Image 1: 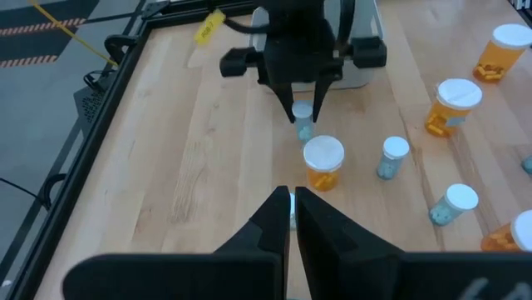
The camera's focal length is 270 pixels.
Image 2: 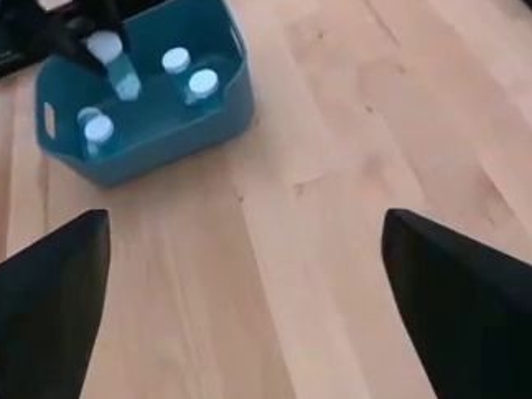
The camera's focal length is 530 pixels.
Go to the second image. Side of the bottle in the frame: left.
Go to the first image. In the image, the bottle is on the right.
